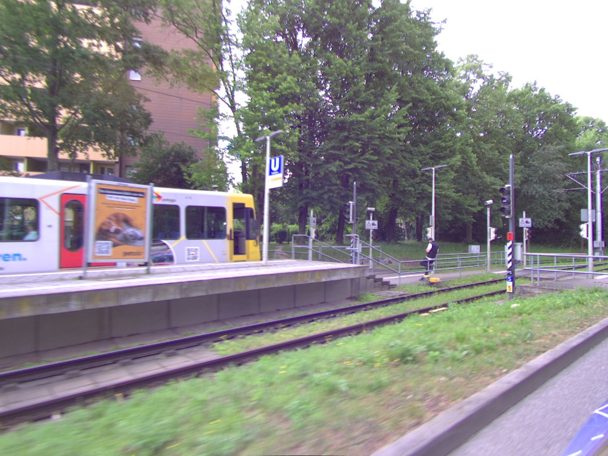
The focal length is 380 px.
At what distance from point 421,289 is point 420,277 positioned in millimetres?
3117

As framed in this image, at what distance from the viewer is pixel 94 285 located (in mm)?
6985

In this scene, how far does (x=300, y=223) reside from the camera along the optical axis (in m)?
27.2

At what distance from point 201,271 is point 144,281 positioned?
7.12ft

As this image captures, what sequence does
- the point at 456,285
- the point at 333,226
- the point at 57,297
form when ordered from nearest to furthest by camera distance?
the point at 57,297 < the point at 456,285 < the point at 333,226

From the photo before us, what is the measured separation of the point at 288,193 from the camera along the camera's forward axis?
28.9 metres

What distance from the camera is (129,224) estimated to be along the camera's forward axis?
9.23 m

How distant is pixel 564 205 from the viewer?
132ft

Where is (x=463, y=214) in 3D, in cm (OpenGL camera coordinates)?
(1319, 106, -3125)

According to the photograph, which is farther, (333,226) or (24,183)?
(333,226)

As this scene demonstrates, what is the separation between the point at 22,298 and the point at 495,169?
1447 inches

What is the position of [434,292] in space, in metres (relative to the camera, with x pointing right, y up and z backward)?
(4.34, -2.06, -12.59)

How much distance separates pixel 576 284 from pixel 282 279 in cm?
862

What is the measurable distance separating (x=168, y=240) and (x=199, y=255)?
1.18 meters

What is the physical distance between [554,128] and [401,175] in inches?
778

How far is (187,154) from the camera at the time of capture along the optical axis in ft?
97.7

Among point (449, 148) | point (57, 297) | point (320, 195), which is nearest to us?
point (57, 297)

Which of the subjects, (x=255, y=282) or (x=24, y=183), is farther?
(x=24, y=183)

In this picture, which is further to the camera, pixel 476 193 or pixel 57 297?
pixel 476 193

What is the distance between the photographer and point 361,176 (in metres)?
23.6

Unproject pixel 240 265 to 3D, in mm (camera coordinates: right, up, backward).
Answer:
(-1913, -1071, -11340)

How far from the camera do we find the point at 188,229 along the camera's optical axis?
1275 cm

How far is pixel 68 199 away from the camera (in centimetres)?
1069
